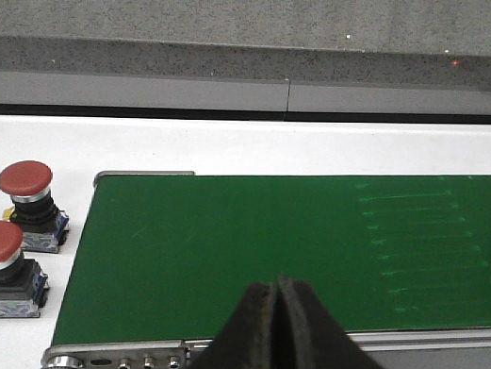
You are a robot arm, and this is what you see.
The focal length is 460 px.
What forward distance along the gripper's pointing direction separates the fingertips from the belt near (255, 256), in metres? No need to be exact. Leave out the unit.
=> 0.20
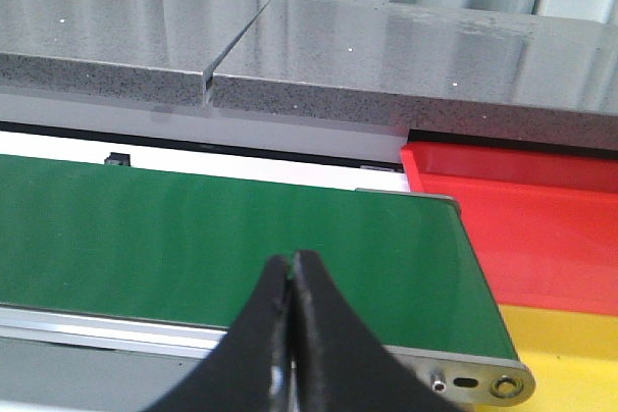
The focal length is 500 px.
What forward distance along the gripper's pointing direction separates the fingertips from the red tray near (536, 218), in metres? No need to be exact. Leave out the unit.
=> 0.33
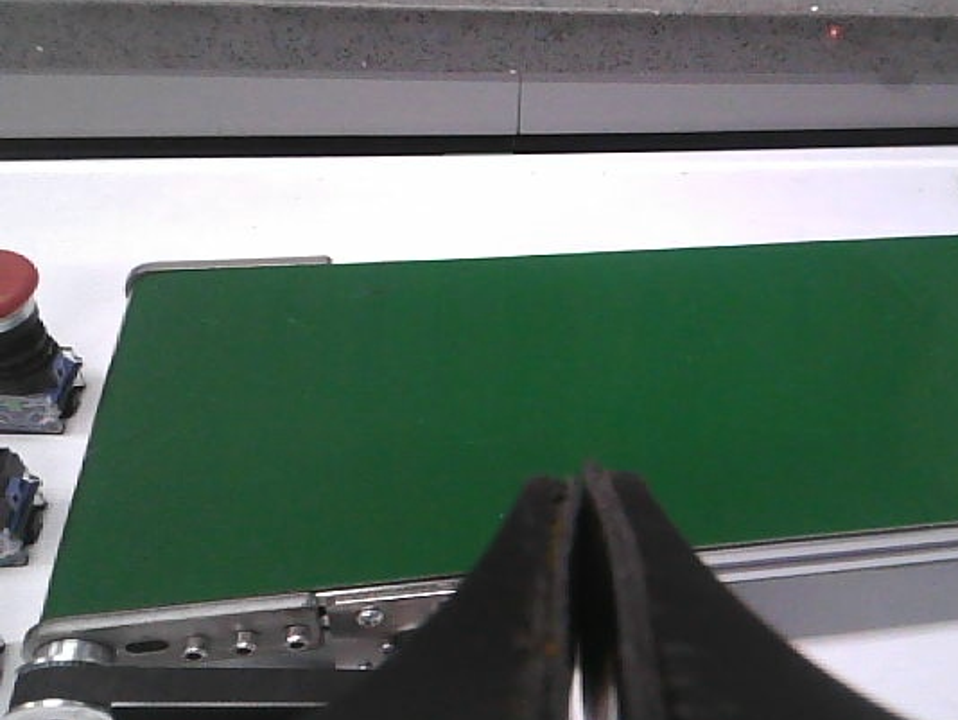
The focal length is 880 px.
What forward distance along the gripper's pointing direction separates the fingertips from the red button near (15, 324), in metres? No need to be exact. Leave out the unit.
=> 0.23
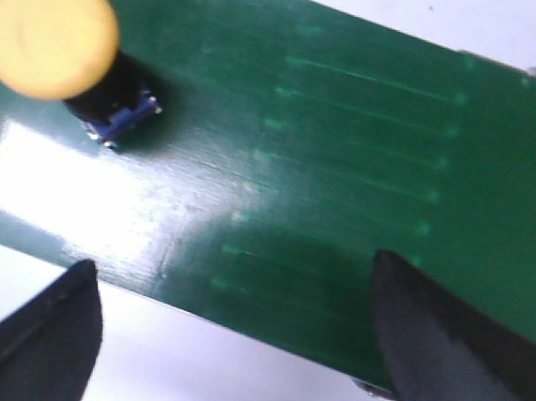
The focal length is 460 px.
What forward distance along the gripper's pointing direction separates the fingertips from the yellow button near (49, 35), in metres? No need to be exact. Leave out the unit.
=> 0.03
